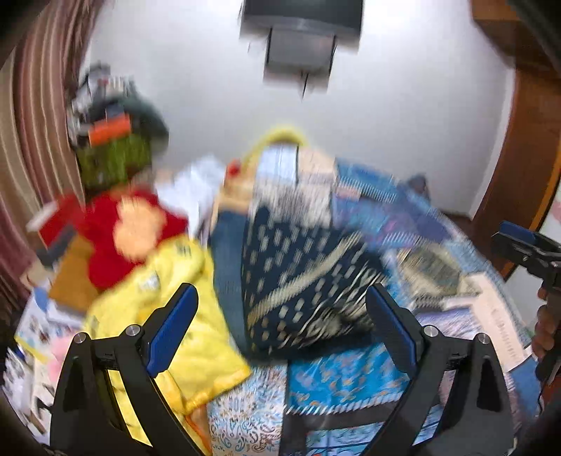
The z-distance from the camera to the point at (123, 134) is 0.961 m.
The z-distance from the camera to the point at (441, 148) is 1.355 m.
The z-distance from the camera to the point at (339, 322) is 0.241 m.
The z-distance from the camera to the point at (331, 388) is 0.237 m.
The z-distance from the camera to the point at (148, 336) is 0.066 m.
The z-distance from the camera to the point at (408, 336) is 0.068 m.
